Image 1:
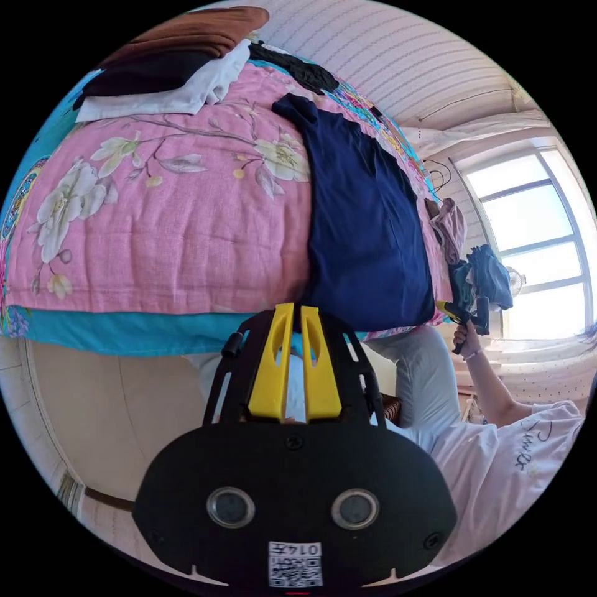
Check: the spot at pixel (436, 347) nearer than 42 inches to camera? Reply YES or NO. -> YES
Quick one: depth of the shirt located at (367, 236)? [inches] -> Approx. 11.1 inches
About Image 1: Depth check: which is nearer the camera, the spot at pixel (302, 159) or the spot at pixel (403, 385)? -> The spot at pixel (302, 159)
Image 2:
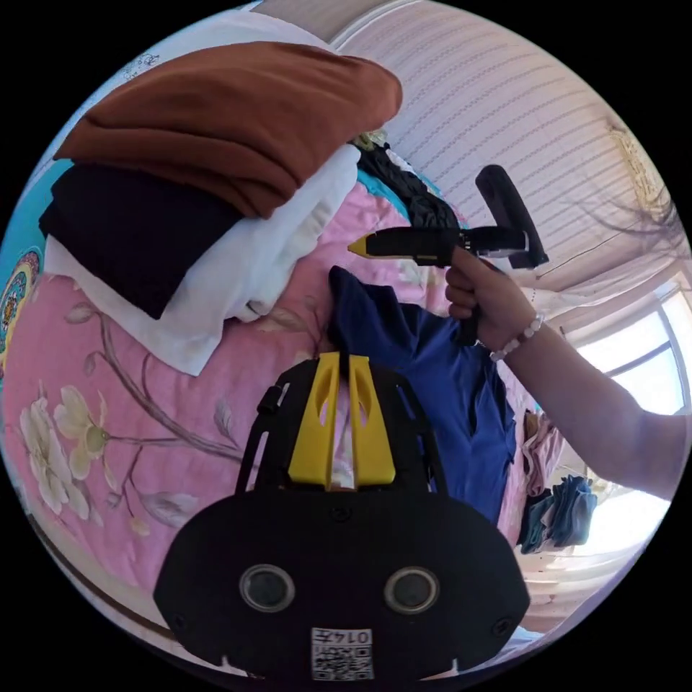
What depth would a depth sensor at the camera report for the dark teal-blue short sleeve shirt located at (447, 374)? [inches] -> Approx. 13.4 inches
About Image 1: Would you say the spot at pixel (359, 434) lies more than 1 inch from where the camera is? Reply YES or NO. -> YES
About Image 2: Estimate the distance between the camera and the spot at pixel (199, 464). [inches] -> Approx. 4.6 inches
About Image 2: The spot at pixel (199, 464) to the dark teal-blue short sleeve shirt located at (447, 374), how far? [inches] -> Approx. 14.7 inches
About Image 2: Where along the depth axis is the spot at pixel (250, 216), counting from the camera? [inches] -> Approx. 4.0 inches
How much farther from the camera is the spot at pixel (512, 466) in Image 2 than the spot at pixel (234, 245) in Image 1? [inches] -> 10.2 inches
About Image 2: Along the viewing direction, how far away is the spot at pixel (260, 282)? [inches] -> Approx. 5.5 inches
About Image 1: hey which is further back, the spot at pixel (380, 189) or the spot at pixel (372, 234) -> The spot at pixel (380, 189)
